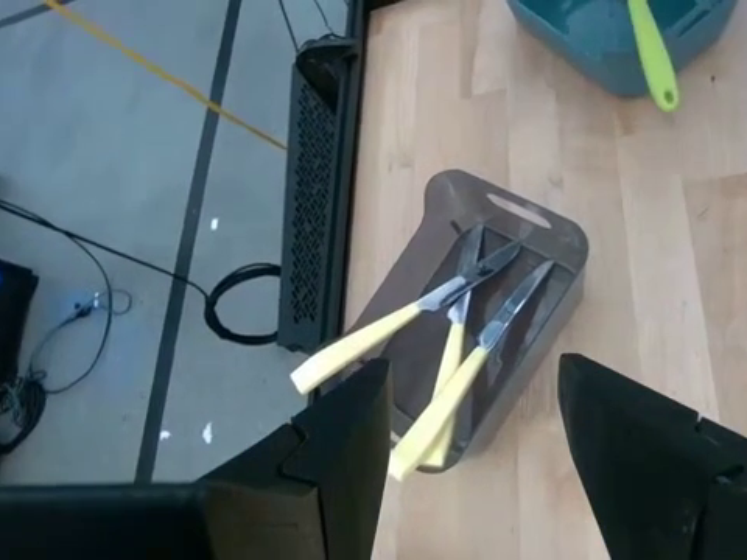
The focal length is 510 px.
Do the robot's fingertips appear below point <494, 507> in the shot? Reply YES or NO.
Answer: NO.
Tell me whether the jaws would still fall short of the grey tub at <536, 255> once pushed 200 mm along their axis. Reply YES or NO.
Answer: YES.
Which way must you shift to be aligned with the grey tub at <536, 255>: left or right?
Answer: I'm going with right.
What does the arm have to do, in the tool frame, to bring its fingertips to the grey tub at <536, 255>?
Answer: Shift 82 mm to the right, 66 mm down and 310 mm forward.
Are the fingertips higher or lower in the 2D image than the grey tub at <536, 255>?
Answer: The fingertips are lower in the 2D image.
